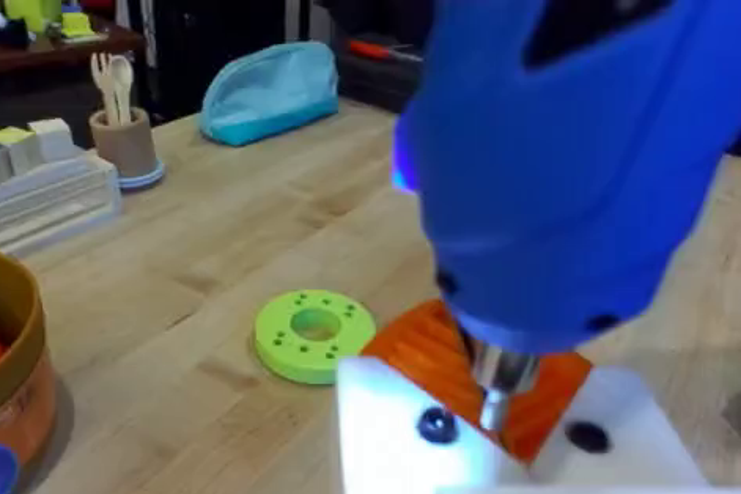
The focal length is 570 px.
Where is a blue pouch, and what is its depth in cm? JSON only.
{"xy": [272, 92], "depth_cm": 73.0}
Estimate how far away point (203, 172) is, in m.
0.65
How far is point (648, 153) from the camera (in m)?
0.08
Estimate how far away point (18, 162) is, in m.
0.50
